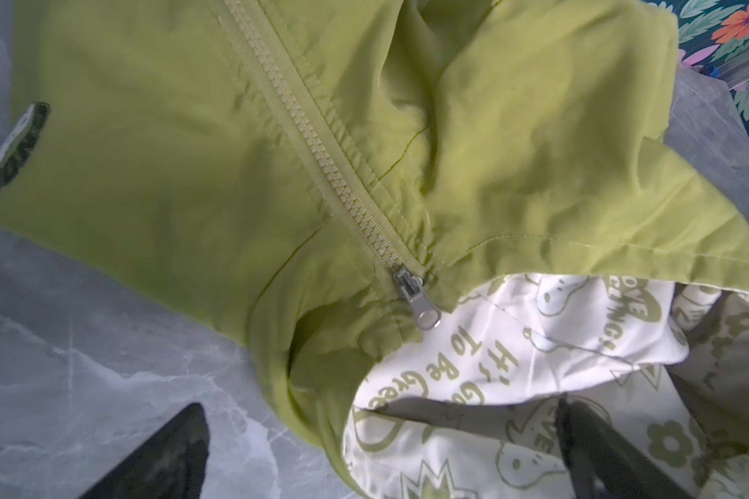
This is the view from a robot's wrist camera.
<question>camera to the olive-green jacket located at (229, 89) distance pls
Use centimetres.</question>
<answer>15.1</answer>
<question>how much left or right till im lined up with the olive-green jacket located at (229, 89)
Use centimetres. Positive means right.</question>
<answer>-6.5</answer>
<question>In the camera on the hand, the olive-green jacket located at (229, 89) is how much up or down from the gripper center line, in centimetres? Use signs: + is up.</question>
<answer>6.6</answer>
